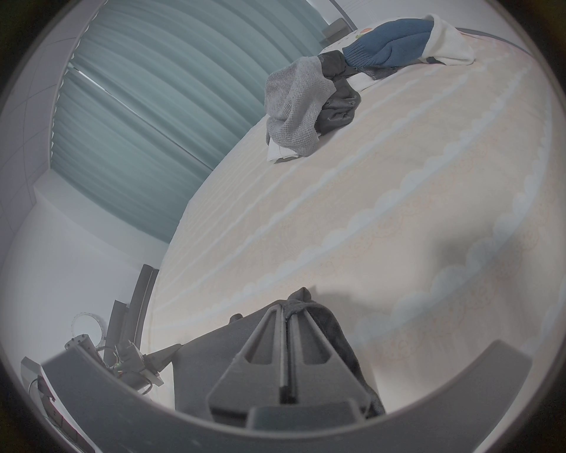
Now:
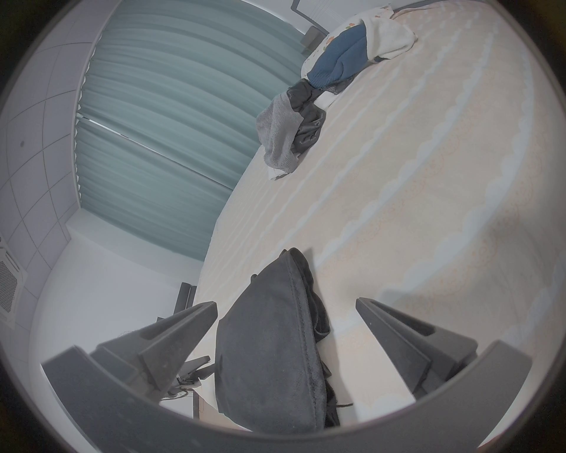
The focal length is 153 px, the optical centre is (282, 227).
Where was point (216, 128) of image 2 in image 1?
[209, 99]
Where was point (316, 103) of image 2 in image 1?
[349, 80]
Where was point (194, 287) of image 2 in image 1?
[155, 271]
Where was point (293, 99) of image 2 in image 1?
[325, 65]
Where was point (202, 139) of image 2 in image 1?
[190, 109]
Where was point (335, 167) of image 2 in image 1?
[400, 162]
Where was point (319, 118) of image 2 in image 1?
[352, 97]
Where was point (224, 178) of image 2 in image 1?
[206, 156]
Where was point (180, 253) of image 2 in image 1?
[146, 232]
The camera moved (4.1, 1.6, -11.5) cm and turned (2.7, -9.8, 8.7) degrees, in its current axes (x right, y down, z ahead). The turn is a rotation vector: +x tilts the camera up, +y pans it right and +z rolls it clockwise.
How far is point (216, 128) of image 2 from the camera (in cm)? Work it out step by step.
Match in image 1: (209, 99)
Lens distortion: too large to triangulate
Depth by eye ≈ 121.8 cm
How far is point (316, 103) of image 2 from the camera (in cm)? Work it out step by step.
Match in image 1: (349, 80)
Lens distortion: too large to triangulate
Depth by eye ≈ 33.5 cm
